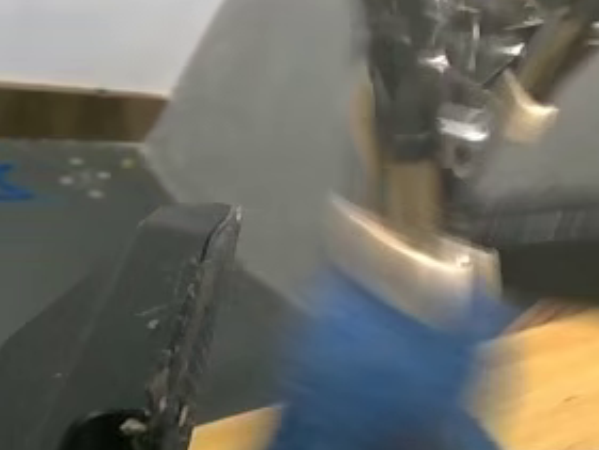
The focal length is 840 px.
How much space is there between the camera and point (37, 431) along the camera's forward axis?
6.4 cm

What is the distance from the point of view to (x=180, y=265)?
8.1cm

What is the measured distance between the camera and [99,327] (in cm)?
7.3

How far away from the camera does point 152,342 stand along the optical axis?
0.233 feet

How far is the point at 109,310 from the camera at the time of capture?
0.075 metres

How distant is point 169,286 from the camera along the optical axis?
0.078 m
